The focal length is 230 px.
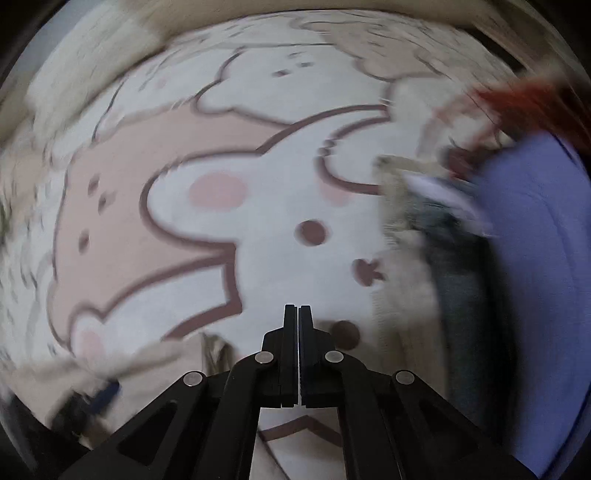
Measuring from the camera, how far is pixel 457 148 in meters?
0.19

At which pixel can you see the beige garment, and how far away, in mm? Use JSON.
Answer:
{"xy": [155, 358], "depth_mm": 153}

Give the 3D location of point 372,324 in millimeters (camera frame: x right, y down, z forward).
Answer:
(56, 52, 157)

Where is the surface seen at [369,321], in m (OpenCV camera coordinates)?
(0.053, 0.050, 0.158)

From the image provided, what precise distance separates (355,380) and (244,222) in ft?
0.50

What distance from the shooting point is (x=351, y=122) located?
0.21 m

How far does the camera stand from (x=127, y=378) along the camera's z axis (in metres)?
0.15

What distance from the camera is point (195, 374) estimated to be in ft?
0.22

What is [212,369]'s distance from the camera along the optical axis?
0.15m

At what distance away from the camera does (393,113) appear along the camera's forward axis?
20.8cm

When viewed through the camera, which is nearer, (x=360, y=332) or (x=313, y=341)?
(x=313, y=341)

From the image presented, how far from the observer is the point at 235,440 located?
0.137 ft

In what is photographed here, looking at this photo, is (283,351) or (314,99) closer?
(283,351)

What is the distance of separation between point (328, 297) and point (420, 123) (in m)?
0.22

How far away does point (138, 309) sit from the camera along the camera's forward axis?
0.17 meters

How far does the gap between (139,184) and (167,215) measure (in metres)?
0.07

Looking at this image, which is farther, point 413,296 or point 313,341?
point 413,296

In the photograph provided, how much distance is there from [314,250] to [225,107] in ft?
0.70
